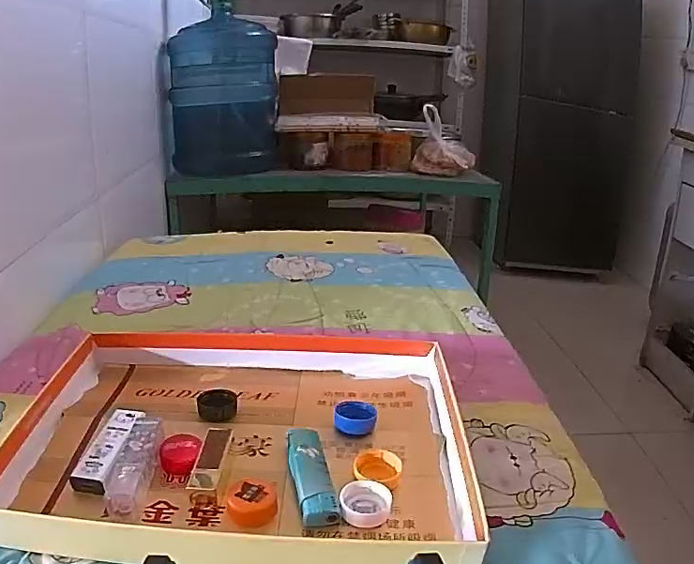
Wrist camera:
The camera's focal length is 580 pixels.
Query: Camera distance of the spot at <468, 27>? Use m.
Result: 2.34 m.
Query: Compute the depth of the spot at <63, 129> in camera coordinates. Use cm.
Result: 68 cm.
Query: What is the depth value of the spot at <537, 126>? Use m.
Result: 2.24 m.
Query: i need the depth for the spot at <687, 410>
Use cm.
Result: 142 cm.
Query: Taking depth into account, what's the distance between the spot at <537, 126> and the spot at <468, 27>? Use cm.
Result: 54 cm.
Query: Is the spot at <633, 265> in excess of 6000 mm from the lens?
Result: Nope.
